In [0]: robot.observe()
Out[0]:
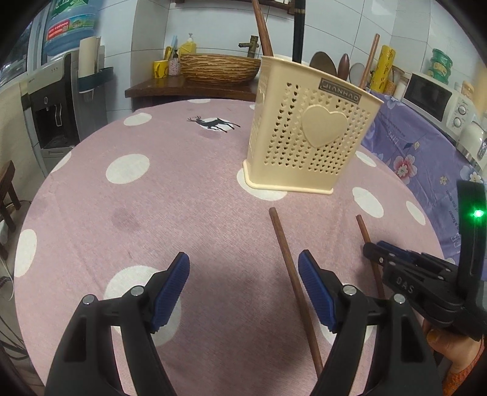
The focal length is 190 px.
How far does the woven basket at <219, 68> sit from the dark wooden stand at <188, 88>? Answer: 148 millimetres.
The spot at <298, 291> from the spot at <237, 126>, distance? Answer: 330 millimetres.
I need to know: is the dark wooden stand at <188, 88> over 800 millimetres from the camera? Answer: No.
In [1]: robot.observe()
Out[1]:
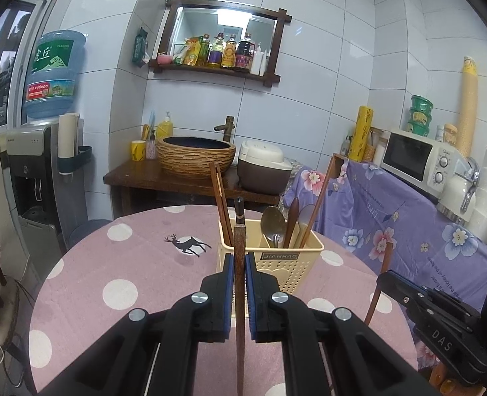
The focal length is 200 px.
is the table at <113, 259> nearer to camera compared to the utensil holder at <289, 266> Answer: No.
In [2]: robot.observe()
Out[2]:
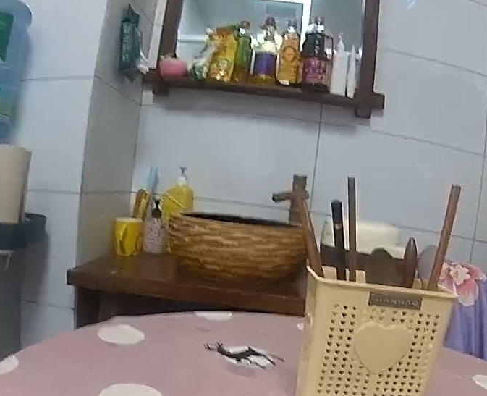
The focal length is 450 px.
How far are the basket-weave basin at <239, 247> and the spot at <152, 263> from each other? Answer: 299 millimetres.
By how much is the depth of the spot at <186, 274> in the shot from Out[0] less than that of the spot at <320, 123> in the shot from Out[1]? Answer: 1114 millimetres.
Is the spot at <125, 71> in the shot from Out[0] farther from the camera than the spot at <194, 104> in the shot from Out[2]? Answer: No.
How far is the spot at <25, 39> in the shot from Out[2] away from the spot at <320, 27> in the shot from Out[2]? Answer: 868 millimetres.
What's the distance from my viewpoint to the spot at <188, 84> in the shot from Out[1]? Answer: 1040 millimetres.
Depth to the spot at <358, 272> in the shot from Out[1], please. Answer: 452 millimetres.
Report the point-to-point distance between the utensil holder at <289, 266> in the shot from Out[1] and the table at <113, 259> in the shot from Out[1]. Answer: 346 millimetres.
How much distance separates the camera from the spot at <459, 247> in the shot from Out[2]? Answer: 1406 millimetres.
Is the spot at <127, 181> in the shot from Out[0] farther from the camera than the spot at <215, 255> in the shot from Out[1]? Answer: No.
